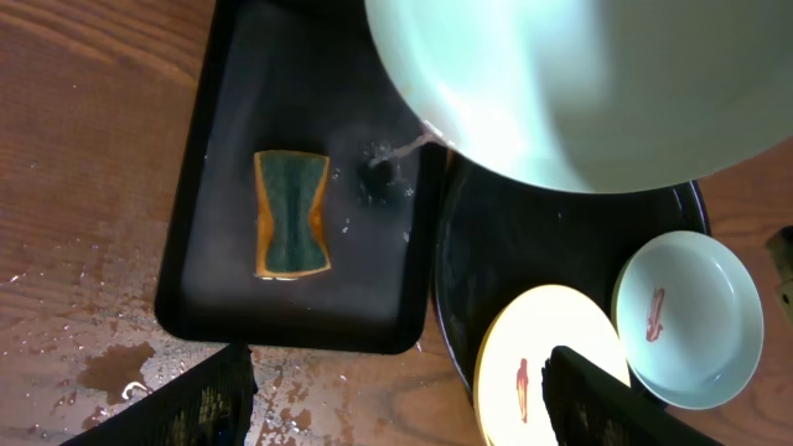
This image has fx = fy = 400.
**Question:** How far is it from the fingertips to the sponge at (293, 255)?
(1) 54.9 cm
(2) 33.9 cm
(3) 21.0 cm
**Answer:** 3

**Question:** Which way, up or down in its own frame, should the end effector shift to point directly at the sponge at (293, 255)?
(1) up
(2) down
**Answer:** 2

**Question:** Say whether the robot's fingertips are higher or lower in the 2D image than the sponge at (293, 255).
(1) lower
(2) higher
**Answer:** 1

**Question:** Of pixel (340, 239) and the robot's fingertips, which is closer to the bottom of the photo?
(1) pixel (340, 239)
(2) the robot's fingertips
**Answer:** 2

